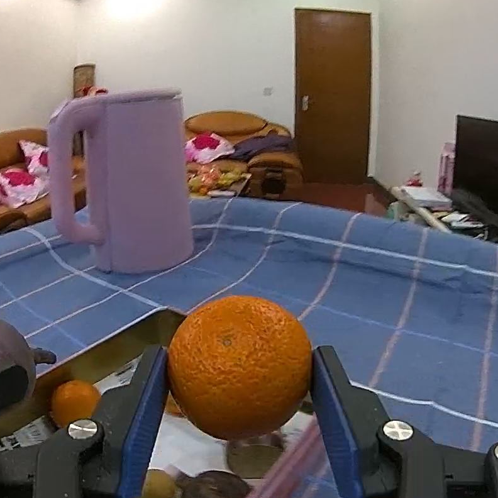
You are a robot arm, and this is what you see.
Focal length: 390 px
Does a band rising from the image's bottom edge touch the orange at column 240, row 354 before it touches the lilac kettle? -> Yes.
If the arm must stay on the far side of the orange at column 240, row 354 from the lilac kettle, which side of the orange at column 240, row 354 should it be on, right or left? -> Right.
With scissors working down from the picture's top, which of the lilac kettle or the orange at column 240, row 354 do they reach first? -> The lilac kettle.
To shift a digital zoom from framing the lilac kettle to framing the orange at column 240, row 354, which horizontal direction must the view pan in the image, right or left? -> Right.
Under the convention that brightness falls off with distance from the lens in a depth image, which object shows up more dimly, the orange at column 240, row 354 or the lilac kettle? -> The lilac kettle.
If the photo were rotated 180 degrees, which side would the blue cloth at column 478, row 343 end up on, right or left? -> Left.
